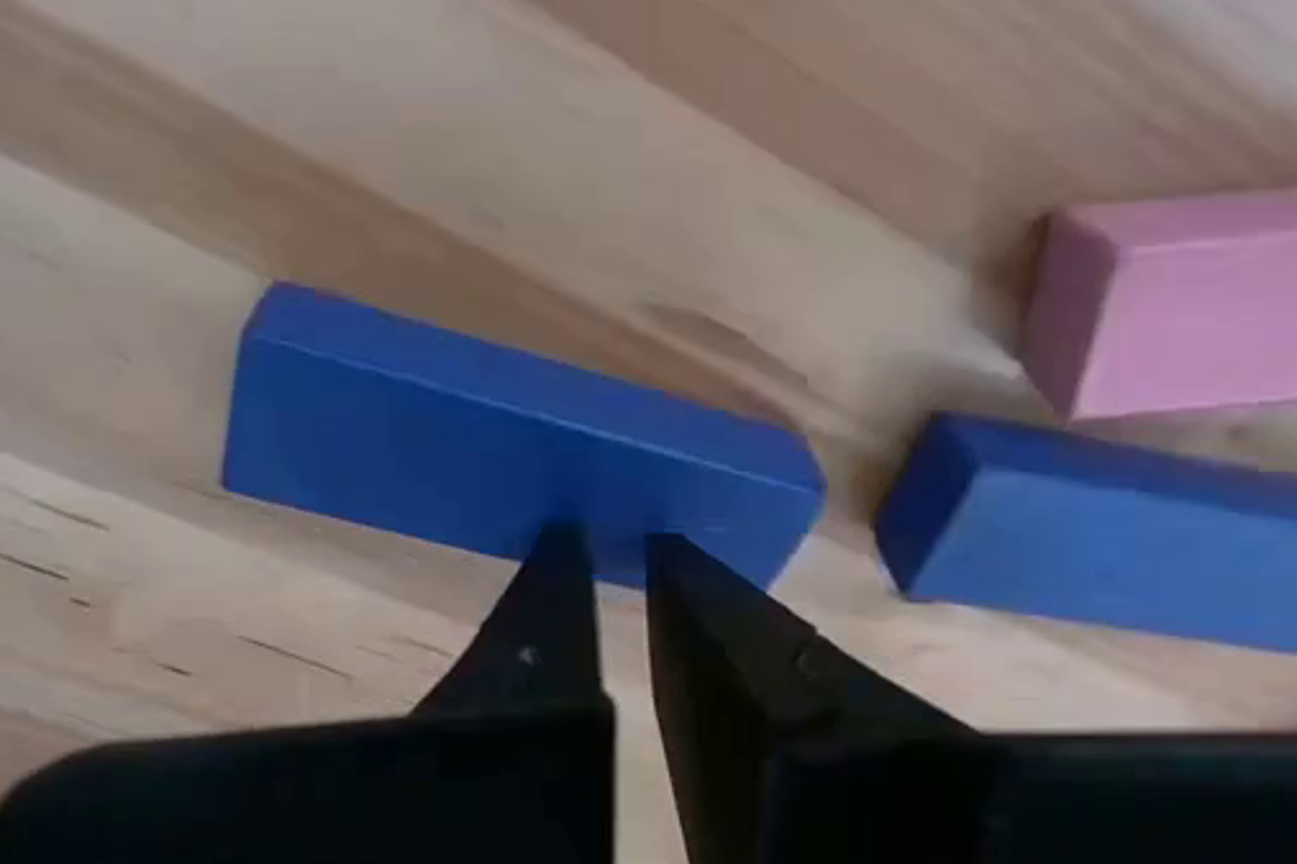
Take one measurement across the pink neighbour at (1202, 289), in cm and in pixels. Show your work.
Real span ≈ 2.6 cm
Endpoints: (1194, 196), (1212, 405)
Span in the image = sqrt((1212 - 1194)^2 + (405 - 196)^2) = 210 px
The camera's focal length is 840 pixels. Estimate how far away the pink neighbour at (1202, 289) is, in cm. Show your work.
Distance from the camera = focal length * real span / span in the image = 840 * 2.6 / 210 = 10.4 cm
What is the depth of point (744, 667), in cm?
7.2
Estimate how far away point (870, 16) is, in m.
0.089
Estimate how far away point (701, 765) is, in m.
0.083
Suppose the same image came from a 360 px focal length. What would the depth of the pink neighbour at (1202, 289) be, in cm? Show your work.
Distance from the camera = focal length * real span / span in the image = 360 * 2.6 / 210 = 4.5 cm
